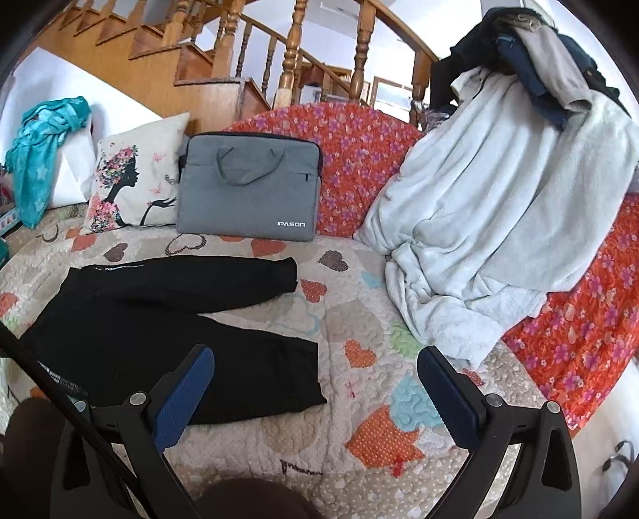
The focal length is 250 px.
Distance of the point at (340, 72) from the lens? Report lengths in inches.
around 101.4 in

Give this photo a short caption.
Black trousers on a heart-patterned quilt

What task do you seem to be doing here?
Probably folding the black trousers

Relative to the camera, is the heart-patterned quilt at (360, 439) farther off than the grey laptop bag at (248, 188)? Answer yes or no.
no

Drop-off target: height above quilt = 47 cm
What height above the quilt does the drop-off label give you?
The label gives a height of 47 cm above the quilt.

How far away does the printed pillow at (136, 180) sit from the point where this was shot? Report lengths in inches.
around 20.4 in

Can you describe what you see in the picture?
A gripper reaches over a heart-patterned quilt with black trousers laid out on it, near a grey bag, a printed pillow, red floral fabric and a pile of clothes, with a wooden staircase behind.

